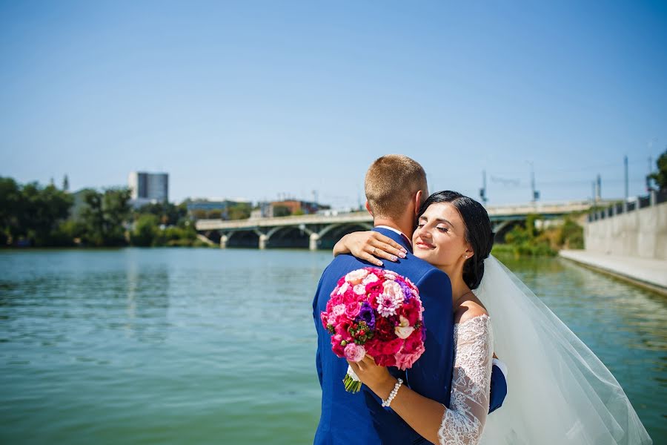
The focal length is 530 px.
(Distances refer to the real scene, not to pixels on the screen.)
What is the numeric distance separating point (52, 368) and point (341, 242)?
22.2 ft

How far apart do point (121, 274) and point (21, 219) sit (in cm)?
5267

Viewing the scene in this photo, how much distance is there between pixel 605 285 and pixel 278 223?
2523 inches

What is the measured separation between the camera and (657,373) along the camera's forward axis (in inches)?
259

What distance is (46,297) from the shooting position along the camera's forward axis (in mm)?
15859

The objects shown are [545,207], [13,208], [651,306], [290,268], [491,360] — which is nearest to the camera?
[491,360]

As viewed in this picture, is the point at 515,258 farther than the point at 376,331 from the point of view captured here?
Yes

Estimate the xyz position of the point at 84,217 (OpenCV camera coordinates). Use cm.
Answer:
(-3557, -69, 7594)

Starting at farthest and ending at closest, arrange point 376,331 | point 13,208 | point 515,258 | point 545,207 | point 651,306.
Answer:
point 13,208 > point 545,207 > point 515,258 > point 651,306 > point 376,331

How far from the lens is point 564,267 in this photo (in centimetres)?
2588

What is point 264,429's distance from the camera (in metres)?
5.16

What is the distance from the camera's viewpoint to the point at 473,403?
1627 mm

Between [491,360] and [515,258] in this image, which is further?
[515,258]

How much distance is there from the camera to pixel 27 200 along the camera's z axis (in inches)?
2699

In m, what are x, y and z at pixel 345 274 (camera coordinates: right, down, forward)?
(0.04, 0.17, 1.73)

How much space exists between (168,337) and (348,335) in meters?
8.69

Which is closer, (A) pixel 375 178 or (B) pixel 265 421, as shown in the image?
(A) pixel 375 178

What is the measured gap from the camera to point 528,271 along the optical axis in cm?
2370

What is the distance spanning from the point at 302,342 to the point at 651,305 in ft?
27.6

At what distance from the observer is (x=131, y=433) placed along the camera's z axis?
500 centimetres

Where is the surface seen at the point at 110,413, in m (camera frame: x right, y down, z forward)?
(-2.32, 1.98, 5.52)

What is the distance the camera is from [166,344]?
8.87 m

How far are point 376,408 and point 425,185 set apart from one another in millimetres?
825
